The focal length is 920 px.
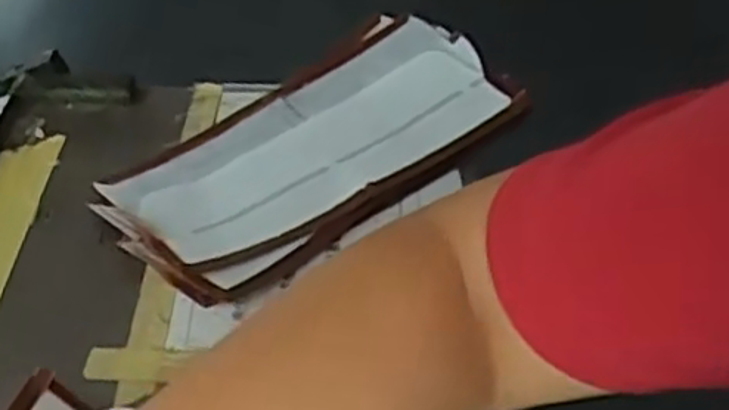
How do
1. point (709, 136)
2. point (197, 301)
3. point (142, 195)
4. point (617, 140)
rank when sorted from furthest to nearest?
point (142, 195) → point (197, 301) → point (617, 140) → point (709, 136)

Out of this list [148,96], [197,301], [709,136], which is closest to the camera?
[709,136]

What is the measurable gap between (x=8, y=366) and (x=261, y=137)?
0.19 metres

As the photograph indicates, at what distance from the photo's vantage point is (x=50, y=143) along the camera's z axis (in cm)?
53.6

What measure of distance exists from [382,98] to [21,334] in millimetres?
242

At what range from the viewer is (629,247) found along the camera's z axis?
0.918 feet

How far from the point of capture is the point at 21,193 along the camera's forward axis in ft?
1.67

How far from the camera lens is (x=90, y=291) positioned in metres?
0.47

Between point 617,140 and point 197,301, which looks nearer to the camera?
point 617,140

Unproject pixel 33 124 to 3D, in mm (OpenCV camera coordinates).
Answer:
(-207, -50, 552)

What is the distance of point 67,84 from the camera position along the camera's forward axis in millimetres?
574

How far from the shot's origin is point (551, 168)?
32.3 cm

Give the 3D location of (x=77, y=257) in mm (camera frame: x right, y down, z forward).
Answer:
(-153, 29, 478)

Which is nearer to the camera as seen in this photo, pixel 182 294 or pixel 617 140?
pixel 617 140

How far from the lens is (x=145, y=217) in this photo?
473mm

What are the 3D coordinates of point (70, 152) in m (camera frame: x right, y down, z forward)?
(-0.176, -0.031, 0.534)

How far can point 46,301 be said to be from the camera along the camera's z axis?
0.47 m

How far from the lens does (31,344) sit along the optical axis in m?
0.46

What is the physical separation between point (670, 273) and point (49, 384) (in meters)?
0.24

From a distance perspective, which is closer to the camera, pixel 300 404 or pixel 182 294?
pixel 300 404

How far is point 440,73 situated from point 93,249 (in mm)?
226

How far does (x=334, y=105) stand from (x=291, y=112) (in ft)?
0.08
